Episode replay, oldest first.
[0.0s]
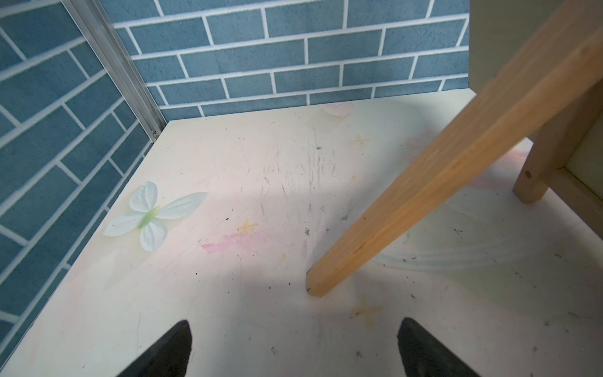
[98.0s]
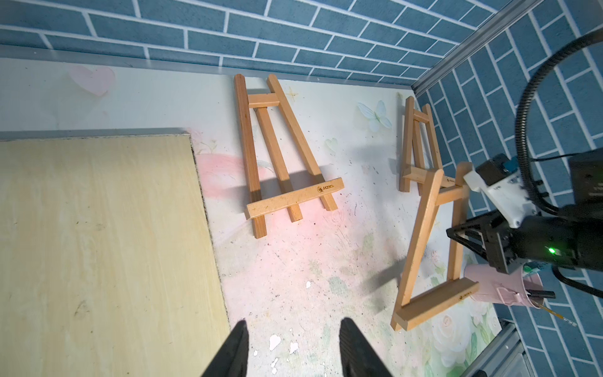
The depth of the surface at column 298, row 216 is 392 mm.
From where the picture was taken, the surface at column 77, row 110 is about 300 mm away.
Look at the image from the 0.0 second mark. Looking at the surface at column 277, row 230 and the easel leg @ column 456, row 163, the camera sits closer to the easel leg @ column 456, row 163.
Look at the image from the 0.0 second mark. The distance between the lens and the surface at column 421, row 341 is 75 mm.
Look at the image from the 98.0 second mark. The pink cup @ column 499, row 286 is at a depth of 506 mm.
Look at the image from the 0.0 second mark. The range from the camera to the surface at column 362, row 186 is 240 mm.
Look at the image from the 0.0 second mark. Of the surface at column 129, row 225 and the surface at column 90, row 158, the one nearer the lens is the surface at column 129, row 225.
